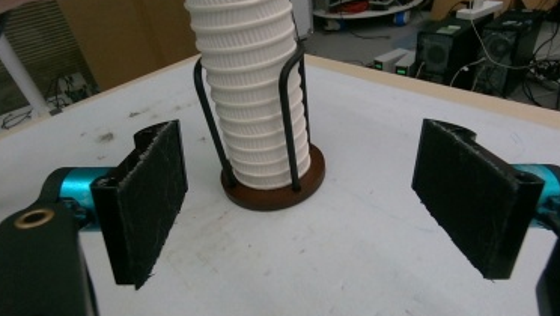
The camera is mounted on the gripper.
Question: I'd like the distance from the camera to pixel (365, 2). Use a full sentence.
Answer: Pixel (365, 2) lies at roughly 8.9 ft from the camera.

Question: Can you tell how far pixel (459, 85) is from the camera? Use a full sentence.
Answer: The scene depth at pixel (459, 85) is 5.1 ft.

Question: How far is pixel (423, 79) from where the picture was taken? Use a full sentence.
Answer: In camera coordinates, pixel (423, 79) has a depth of 5.1 ft.

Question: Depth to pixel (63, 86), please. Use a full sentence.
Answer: Looking through the camera, pixel (63, 86) is about 6.6 ft away.

